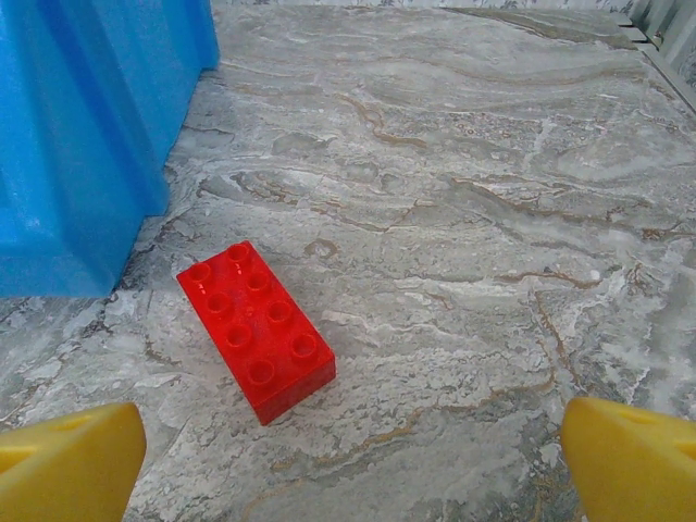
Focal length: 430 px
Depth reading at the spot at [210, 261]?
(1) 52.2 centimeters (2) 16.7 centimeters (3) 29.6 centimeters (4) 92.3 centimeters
(2)

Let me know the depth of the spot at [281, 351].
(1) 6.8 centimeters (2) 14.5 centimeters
(2)

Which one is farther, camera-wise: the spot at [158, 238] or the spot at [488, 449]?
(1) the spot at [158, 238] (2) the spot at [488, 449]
(1)

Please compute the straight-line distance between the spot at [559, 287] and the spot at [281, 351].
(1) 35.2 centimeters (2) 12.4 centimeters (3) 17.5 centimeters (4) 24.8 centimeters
(2)

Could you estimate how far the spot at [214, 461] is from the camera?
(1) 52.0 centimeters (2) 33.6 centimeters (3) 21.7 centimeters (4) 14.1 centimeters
(4)

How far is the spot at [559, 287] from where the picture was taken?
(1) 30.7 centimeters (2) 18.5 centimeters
(2)

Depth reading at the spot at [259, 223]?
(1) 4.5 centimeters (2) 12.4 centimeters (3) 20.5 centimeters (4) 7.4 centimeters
(3)

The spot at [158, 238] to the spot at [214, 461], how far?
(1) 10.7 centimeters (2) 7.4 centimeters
(1)

